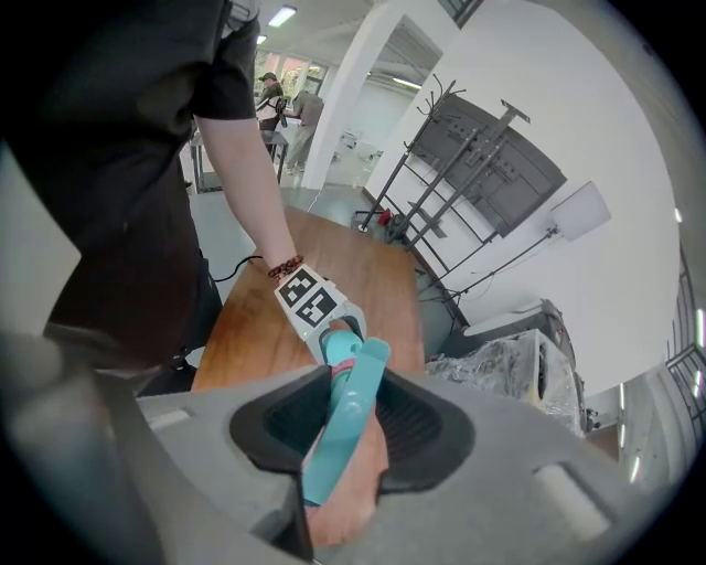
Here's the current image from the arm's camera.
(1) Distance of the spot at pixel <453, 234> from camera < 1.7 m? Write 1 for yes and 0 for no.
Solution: 1
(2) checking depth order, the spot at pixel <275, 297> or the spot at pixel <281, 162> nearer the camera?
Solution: The spot at pixel <275, 297> is nearer.
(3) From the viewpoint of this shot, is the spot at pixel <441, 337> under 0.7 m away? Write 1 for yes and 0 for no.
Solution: 0
